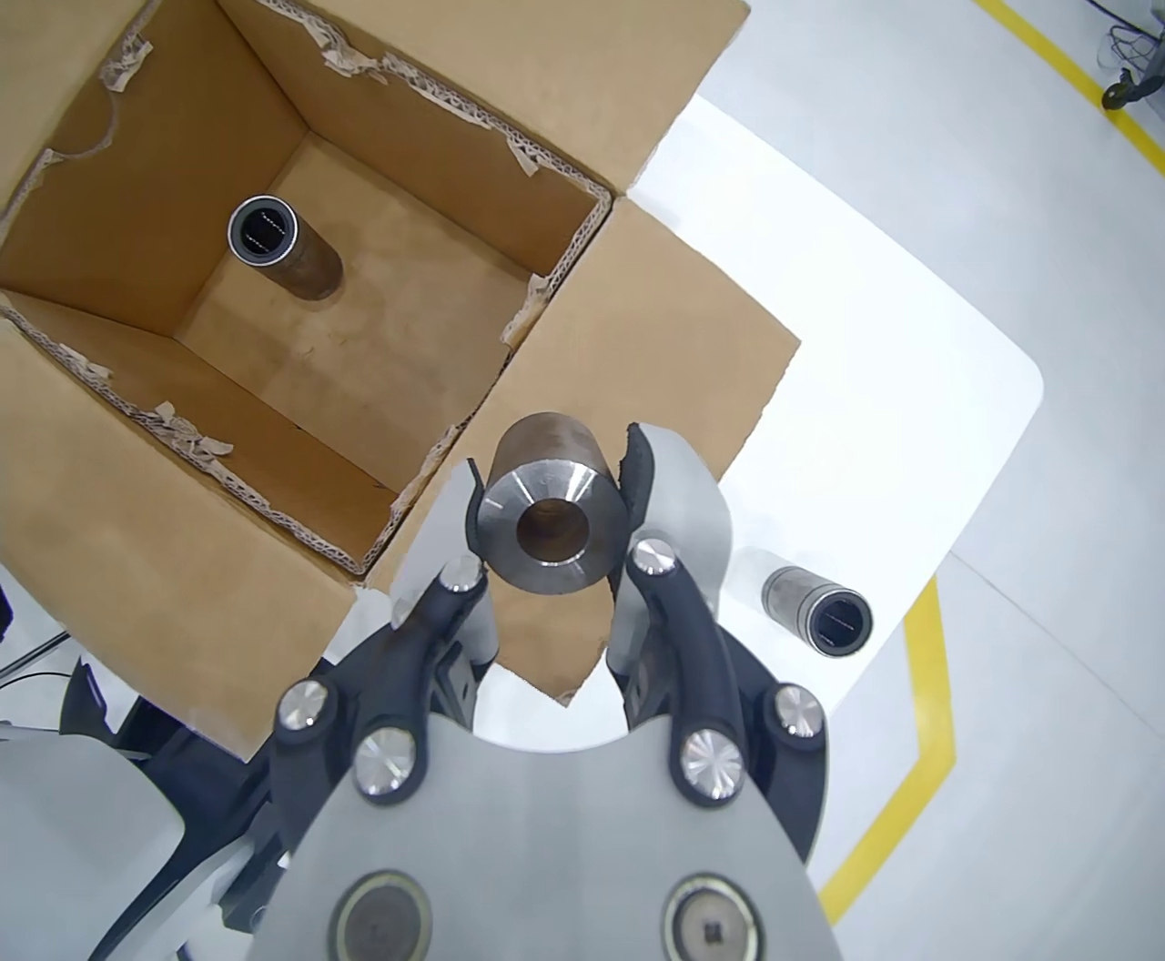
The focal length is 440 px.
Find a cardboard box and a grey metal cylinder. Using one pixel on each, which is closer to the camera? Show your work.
Cardboard box: at (220, 451), depth ~ 22.7 cm
Grey metal cylinder: at (268, 235), depth ~ 31.1 cm
Comparison: 22.7 < 31.1
Closer: cardboard box
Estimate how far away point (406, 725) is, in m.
0.06
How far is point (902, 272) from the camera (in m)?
0.36
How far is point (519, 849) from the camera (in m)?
0.05
